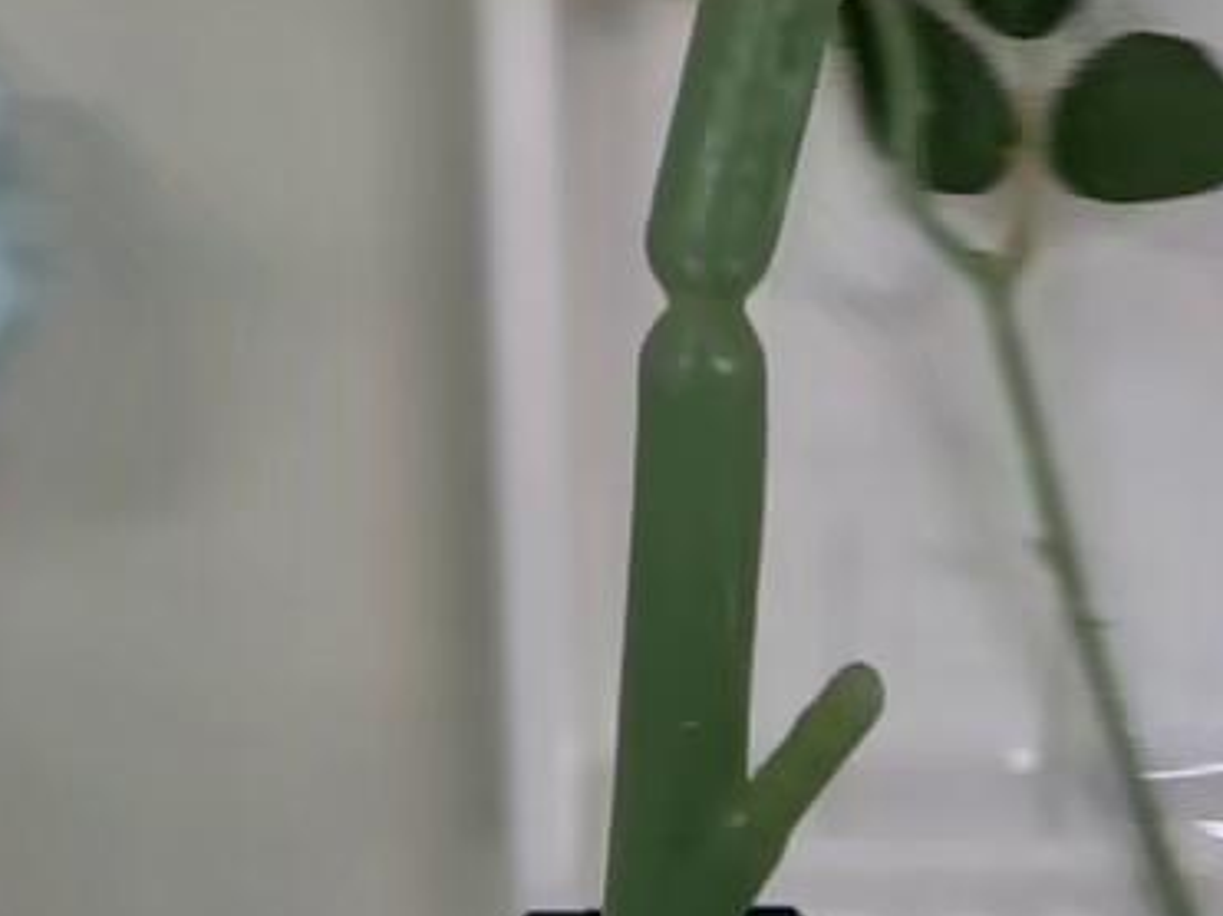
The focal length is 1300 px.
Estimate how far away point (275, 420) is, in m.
0.29
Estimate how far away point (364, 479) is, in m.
0.29
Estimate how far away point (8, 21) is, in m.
0.28
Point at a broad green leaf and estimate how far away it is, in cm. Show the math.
Position in the image: (1132, 120)
Edge pixels: (1091, 198), (1222, 72)
Size in pixels = sqrt((1222 - 1091)^2 + (198 - 72)^2) = 182 px
True size: about 3.3 cm
Distance from the camera = focal length * true size / size in pixels = 1300 * 3.3 / 182 = 23.6 cm
